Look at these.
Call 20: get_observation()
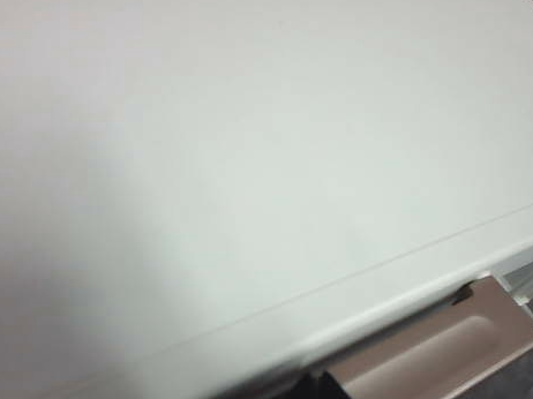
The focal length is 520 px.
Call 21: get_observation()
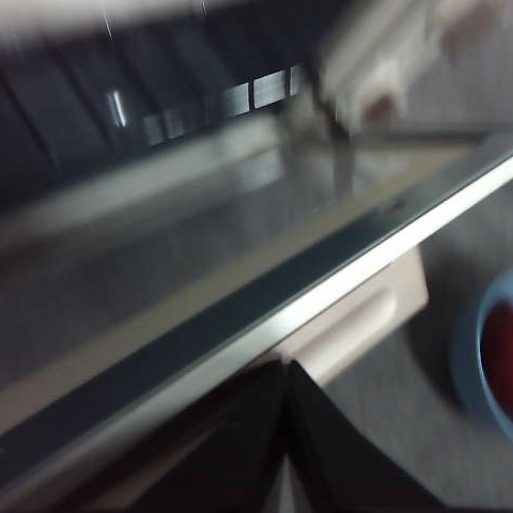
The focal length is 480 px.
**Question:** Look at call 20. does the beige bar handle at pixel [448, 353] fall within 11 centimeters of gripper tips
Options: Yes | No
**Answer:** Yes

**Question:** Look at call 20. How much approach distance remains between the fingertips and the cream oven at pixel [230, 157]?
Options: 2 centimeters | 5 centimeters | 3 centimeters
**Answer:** 5 centimeters

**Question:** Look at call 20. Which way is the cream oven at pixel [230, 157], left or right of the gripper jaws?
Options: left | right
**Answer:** left

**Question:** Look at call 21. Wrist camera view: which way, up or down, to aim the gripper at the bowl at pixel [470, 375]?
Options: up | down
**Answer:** down

